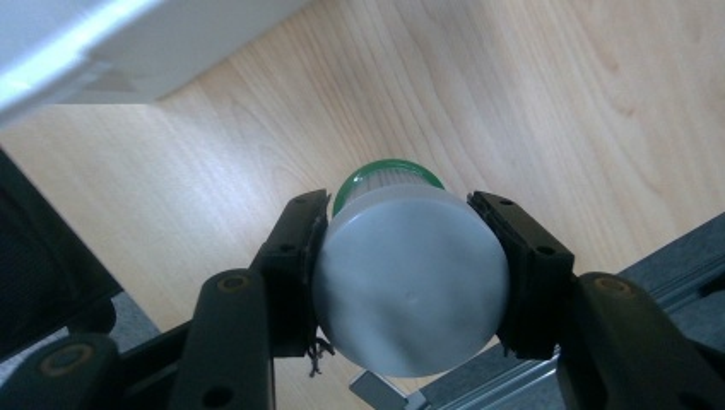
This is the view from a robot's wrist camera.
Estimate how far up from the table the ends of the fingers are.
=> 13.0 cm.
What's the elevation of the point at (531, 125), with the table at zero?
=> 0.0 cm.
